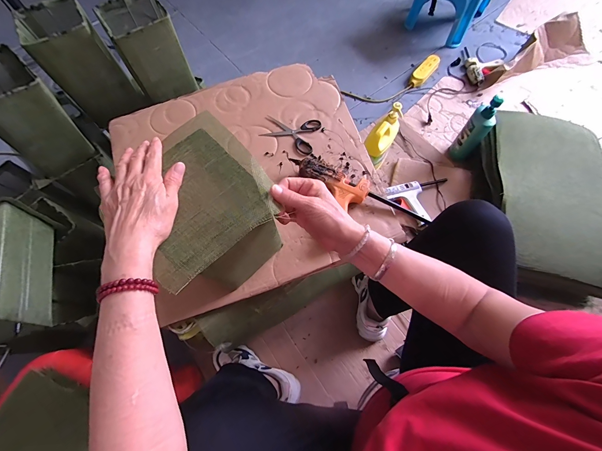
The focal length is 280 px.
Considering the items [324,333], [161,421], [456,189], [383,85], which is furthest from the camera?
[383,85]

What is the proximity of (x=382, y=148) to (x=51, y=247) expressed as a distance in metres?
0.922

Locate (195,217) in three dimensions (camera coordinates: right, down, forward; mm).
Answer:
(-129, -9, 338)

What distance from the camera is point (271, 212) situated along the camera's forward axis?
13.31 inches

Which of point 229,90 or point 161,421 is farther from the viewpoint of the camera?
point 229,90

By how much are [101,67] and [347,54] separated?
98.3 centimetres

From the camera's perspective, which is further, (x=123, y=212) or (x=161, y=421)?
(x=123, y=212)

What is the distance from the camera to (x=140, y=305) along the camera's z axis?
270 millimetres

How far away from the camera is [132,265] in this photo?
27.5cm

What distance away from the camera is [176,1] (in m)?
1.443

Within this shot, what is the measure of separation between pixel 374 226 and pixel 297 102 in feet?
1.243

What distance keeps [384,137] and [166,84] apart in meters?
0.639

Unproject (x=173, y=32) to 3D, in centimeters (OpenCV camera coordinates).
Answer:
(-30.9, -46.9, 67.1)

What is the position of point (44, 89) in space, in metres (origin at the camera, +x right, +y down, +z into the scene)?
(-0.568, -0.301, 0.612)

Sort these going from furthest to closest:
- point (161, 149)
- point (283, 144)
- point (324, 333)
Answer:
point (324, 333) → point (283, 144) → point (161, 149)

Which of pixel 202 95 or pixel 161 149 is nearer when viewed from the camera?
pixel 161 149

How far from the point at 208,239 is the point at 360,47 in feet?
4.315

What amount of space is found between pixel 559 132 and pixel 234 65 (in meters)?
1.292

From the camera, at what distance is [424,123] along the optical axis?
1109 mm

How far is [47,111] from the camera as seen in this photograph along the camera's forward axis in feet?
2.121

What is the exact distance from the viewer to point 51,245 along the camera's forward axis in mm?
670

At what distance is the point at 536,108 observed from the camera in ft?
3.738

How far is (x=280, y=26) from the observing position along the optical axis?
1387 millimetres
